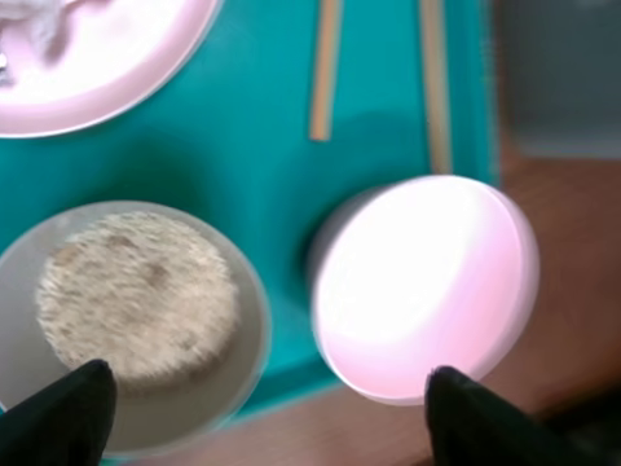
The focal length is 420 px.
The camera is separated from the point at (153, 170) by 20 centimetres.
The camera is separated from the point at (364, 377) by 22 centimetres.
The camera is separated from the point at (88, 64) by 18 centimetres.
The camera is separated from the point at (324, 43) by 21 centimetres.
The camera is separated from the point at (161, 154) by 20 centimetres.
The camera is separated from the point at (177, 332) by 22 centimetres.
